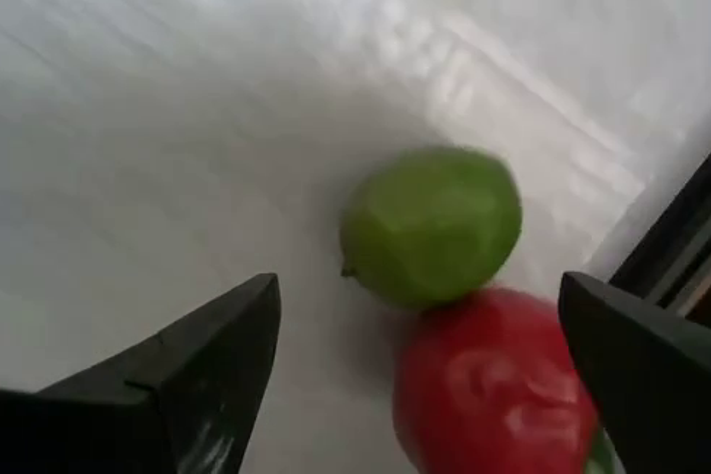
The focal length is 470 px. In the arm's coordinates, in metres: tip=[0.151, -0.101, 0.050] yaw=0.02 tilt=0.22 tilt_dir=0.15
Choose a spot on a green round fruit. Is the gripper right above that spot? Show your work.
Green round fruit: pixel (432, 227)
Where the gripper would land: (393, 256)
Gap right in the picture ≈ 0.011 m
Gap up in the picture ≈ 0.008 m
Picture right, in the arm's axes = (cos(yaw), sin(yaw)) = (cos(0.02), sin(0.02)) = (1.000, 0.020)
Picture up, in the arm's axes = (-sin(yaw), cos(yaw)) = (-0.020, 1.000)
Move = gap right × picture right + gap up × picture up = 0.011 × (1.000, 0.020) + 0.008 × (-0.020, 1.000) = (0.011, 0.008) m
Goal = tip + move = (0.151, -0.101) + (0.011, 0.008) = (0.162, -0.093) m
Length of the move = √(0.011² + 0.008²) = 0.014 m
Lined up (within 0.02 m)? 0.014 < 0.02, so yes
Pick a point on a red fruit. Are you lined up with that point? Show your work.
Red fruit: pixel (496, 386)
Where the gripper would land: (393, 256)
Gap right in the picture ≈ 0.023 m
Gap up in the picture ≈ -0.030 m
Picture right, in the arm's axes = (cos(yaw), sin(yaw)) = (cos(0.02), sin(0.02)) = (1.000, 0.020)
Picture up, in the arm's axes = (-sin(yaw), cos(yaw)) = (-0.020, 1.000)
Move = gap right × picture right + gap up × picture up = 0.023 × (1.000, 0.020) + (-0.030) × (-0.020, 1.000) = (0.024, -0.030) m
Goal = tip + move = (0.151, -0.101) + (0.024, -0.030) = (0.175, -0.131) m
Length of the move = √(0.024² + (-0.030)²) = 0.038 m
Lined up (within 0.02 m)? 0.038 ≥ 0.02, so no
